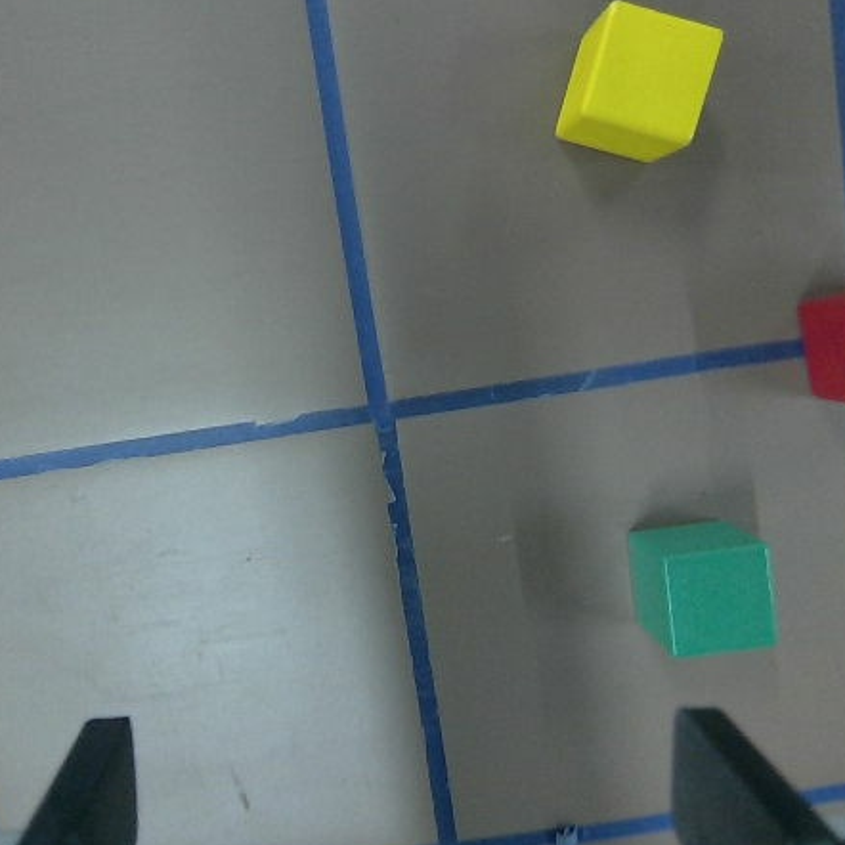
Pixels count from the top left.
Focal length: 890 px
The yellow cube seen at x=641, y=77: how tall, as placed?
60 millimetres.
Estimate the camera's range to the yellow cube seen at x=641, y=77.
370 millimetres.
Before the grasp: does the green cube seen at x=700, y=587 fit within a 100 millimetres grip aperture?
Yes.
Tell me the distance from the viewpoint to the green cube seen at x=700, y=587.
400 millimetres.
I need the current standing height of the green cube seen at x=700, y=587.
51 millimetres.
